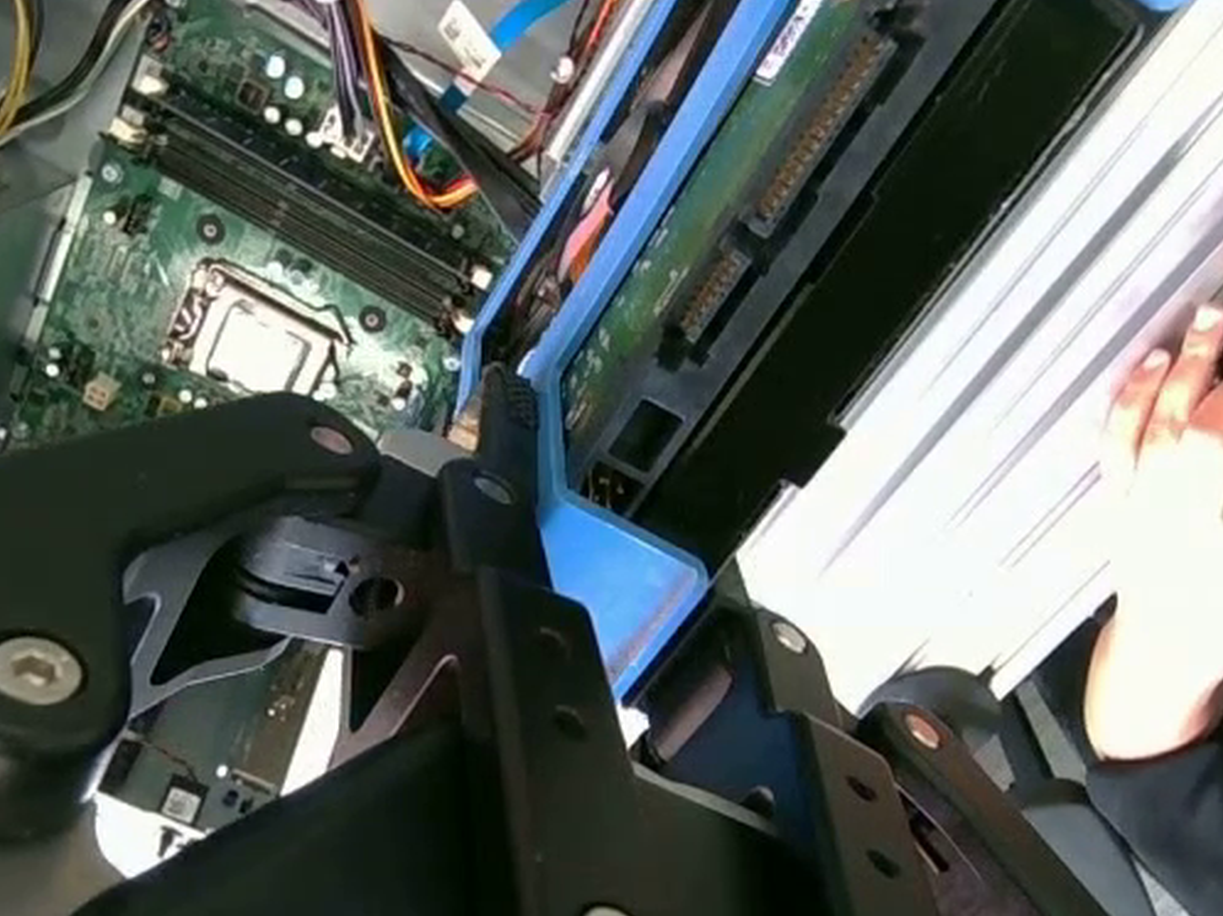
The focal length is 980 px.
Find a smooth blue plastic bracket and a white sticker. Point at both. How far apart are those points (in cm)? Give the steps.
Smooth blue plastic bracket: pixel (637, 585), depth ≈ 13.3 cm
White sticker: pixel (475, 50), depth ≈ 32.9 cm
Offset in the image plane ≈ 17.5 cm
Depth offset = 32.9 − 13.3 = 19.6 cm
Total distance = √(offset in the image plane² + depth offset²) = √(17.5² + 19.6²) = 26.3 cm
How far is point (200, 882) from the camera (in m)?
0.06
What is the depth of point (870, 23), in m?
0.11
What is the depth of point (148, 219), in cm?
39.9
